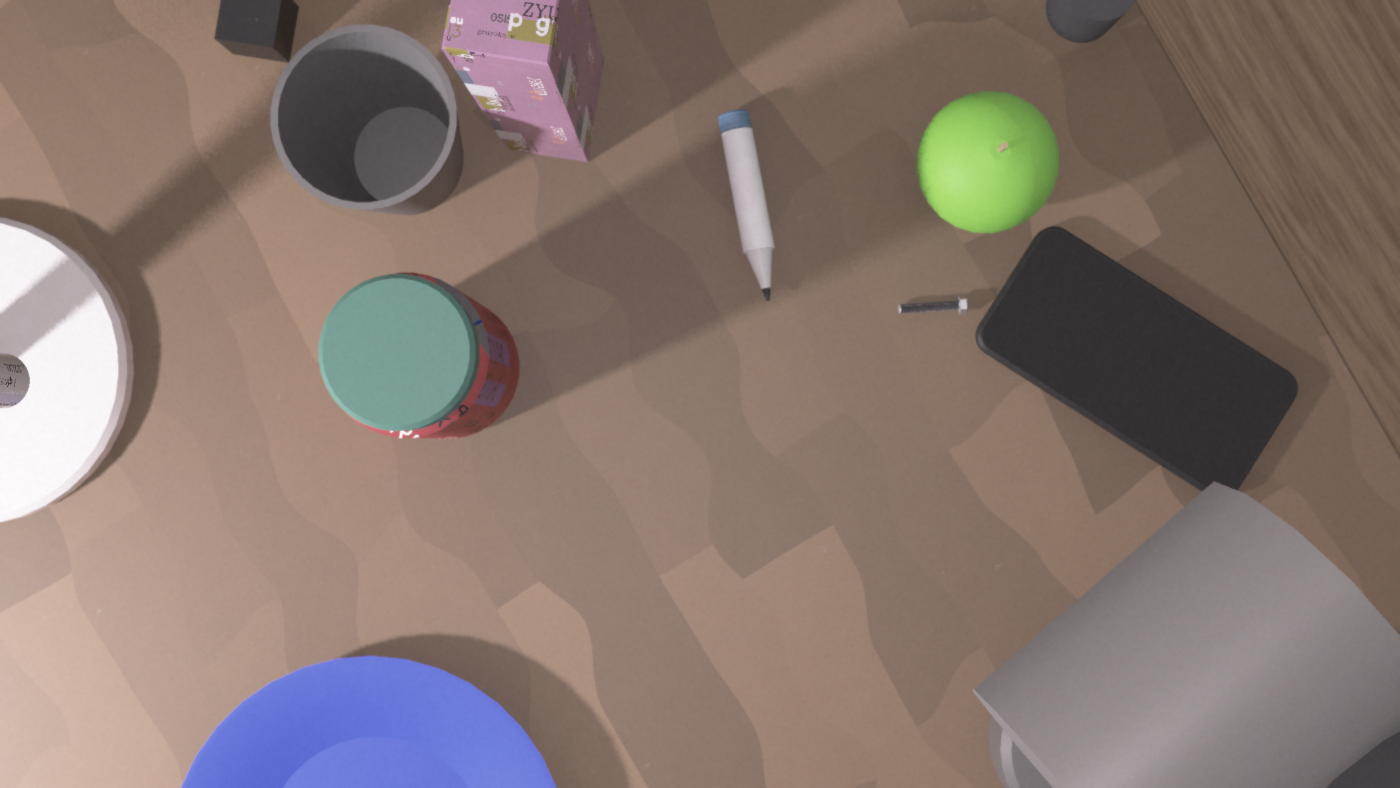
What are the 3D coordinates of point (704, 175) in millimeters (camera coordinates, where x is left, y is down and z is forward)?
(-2, -103, 707)

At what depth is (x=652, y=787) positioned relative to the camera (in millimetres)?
697

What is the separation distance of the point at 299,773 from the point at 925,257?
0.377 m

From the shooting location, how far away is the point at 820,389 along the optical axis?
2.308 ft

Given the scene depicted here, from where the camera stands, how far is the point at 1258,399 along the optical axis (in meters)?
0.695

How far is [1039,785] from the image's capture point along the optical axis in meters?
0.662

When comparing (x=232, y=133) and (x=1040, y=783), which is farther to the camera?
(x=232, y=133)

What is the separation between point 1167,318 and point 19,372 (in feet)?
1.648

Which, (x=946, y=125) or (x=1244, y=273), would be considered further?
(x=1244, y=273)

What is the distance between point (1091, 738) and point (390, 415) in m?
0.349

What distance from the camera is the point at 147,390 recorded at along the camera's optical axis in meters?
0.704

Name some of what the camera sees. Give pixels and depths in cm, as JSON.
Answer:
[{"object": "marker", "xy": [748, 194], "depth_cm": 69.2}, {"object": "bolt", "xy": [936, 306], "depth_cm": 69.8}]

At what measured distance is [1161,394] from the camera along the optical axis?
0.695 metres

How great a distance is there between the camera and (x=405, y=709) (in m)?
0.688

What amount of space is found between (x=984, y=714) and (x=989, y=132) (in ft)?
0.876

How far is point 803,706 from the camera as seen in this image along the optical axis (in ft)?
2.291

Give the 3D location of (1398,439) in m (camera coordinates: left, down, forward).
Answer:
(-0.632, 0.041, 1.358)
